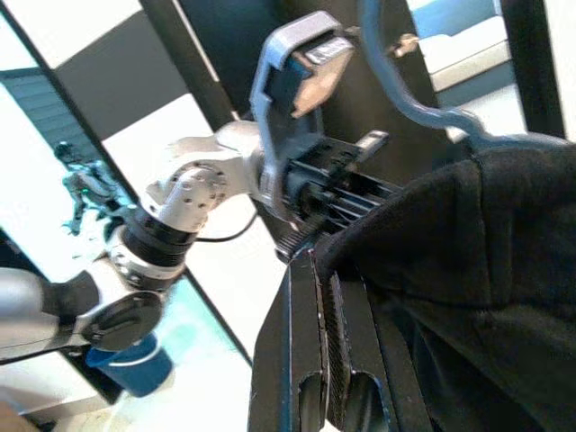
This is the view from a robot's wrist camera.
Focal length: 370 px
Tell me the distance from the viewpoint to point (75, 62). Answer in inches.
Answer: ~33.8 in
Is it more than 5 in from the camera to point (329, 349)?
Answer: no
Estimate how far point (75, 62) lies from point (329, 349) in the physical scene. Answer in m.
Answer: ~1.009 m
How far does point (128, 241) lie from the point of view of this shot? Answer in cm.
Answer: ~30.7 cm
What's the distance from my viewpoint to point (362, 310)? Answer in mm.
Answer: ~76 mm
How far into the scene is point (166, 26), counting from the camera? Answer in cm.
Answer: ~83.5 cm
